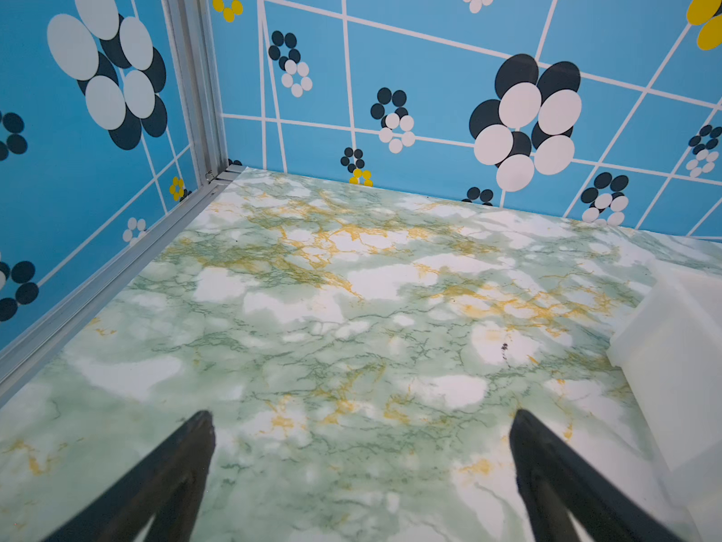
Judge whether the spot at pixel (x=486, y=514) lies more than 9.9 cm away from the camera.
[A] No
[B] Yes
B
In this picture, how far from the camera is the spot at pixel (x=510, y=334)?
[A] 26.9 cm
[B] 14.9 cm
A
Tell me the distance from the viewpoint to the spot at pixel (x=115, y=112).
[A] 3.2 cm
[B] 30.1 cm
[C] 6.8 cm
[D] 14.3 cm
B
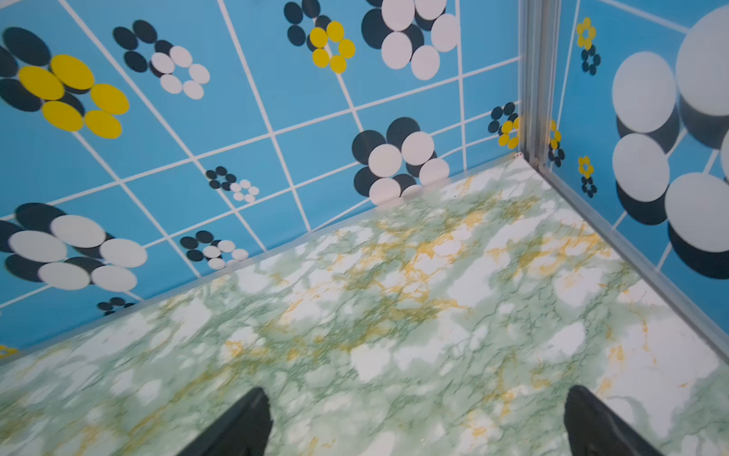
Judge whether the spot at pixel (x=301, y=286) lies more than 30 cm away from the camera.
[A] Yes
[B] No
A
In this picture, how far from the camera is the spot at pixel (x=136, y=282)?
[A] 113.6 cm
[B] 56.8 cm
B
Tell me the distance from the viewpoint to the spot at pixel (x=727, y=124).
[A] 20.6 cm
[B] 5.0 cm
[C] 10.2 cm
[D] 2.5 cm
A
